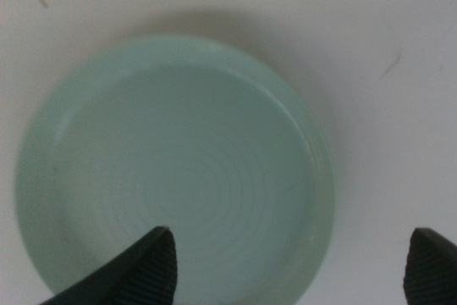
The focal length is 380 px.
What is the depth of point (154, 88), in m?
0.230
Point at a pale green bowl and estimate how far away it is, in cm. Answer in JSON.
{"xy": [173, 169], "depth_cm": 23.3}
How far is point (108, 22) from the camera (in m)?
0.234
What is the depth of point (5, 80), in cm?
24.2
